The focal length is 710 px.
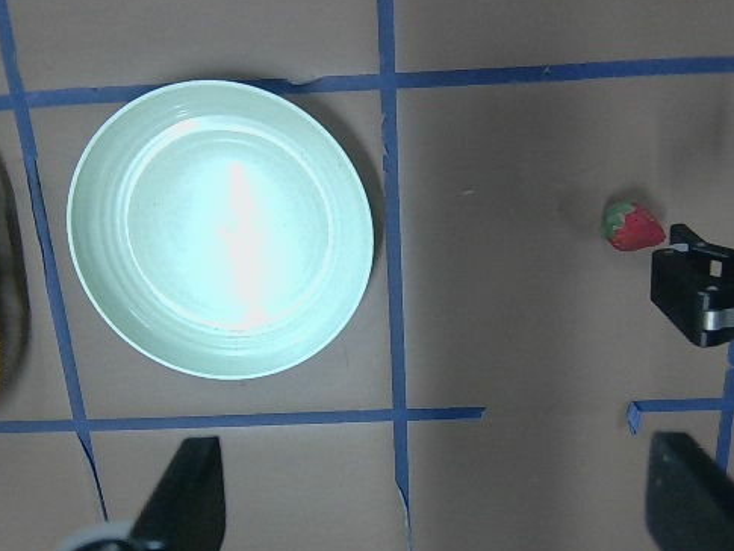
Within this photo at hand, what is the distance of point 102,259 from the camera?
47.4 cm

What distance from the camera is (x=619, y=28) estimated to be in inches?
16.95

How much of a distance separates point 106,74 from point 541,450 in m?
0.397

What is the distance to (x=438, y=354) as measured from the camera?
1.649ft

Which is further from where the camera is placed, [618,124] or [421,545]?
[421,545]

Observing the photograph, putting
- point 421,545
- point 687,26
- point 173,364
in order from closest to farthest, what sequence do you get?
point 687,26
point 173,364
point 421,545

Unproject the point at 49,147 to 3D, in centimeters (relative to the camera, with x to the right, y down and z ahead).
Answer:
(-20.8, -8.4, 46.7)

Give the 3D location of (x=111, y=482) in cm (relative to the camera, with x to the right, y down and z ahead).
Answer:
(-19.6, 15.8, 54.6)

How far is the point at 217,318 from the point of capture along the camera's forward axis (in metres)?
0.493

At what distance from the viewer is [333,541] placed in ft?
1.824

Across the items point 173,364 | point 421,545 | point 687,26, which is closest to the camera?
point 687,26

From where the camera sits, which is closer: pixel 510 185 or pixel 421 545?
pixel 510 185

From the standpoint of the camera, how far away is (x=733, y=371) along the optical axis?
1.635 ft

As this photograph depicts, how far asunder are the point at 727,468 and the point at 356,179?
13.87 inches

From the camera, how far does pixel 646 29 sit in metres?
0.430

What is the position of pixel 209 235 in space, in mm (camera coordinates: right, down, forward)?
(-105, -27, 476)

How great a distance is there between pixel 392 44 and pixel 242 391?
0.862 feet

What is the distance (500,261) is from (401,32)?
0.531 ft

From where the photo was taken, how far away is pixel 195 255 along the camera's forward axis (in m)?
0.480

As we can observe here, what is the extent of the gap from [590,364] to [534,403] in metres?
0.049

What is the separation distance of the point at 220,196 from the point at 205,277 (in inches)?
2.29

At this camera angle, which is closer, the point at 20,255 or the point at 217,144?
the point at 217,144

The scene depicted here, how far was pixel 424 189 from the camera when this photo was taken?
467 mm
